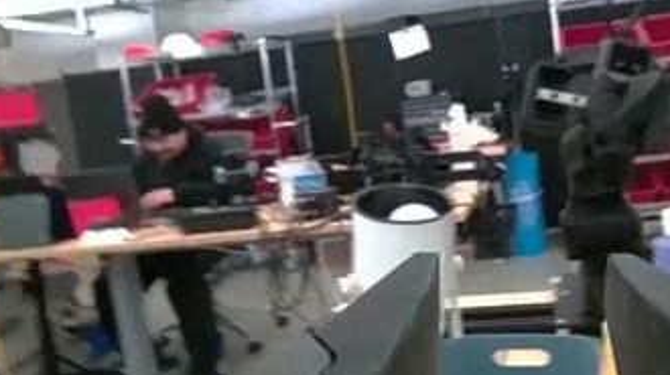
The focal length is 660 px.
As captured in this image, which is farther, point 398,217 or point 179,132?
point 179,132

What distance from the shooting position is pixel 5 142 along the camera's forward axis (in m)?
2.948

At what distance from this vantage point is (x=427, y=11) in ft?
15.747

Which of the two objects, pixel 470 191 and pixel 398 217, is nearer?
pixel 398 217

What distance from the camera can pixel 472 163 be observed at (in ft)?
7.076

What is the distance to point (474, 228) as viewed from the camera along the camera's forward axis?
228.5cm

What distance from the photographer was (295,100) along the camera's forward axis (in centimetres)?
482.2

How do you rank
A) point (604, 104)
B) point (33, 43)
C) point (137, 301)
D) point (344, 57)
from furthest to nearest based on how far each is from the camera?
point (33, 43), point (344, 57), point (137, 301), point (604, 104)

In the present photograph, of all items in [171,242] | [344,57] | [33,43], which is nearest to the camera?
[171,242]

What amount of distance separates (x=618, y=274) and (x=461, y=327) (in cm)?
73.1

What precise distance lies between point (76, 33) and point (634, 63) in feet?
17.677

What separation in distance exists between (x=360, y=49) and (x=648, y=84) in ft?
13.746

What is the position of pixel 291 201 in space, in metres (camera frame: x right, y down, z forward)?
(-0.153, 0.053, 2.576)

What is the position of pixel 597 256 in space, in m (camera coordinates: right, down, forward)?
(0.297, 0.079, 0.709)

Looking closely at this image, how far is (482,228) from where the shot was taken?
231.6cm

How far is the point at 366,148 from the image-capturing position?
243.5cm

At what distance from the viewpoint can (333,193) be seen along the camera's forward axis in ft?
8.073

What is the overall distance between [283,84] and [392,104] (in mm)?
852

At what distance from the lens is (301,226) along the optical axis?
2303 mm

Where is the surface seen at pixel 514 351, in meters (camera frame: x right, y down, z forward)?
(0.154, 0.142, 0.549)

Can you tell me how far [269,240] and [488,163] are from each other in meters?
0.786

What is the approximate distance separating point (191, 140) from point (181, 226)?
2.252 ft

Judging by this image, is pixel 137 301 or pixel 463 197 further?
pixel 137 301
